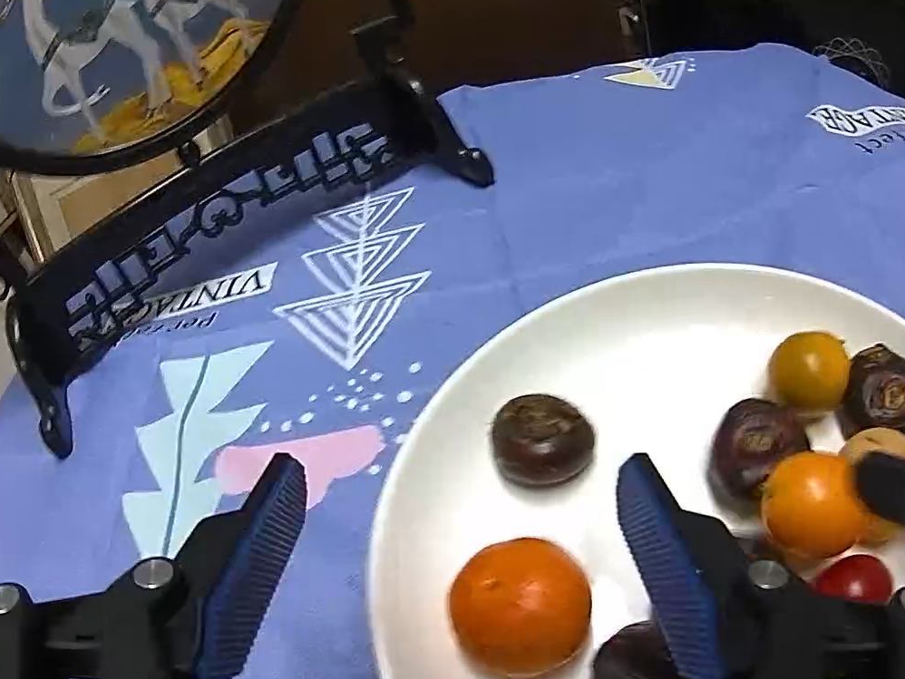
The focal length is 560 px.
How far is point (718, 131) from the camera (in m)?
0.399
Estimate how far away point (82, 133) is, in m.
0.297
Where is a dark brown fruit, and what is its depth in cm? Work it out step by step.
Position in the image: (540, 437)
Edges: (491, 439), (594, 439)
Size in the image = 594 - 491 = 103 px
Real size ~ 4.0 cm
Distance = focal length * real size / size in the image = 560 * 4.0 / 103 = 21.7 cm
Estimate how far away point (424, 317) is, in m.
0.320
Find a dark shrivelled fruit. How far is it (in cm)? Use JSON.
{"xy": [637, 678], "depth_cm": 12.6}
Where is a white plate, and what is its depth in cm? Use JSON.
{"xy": [656, 351], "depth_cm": 24.4}
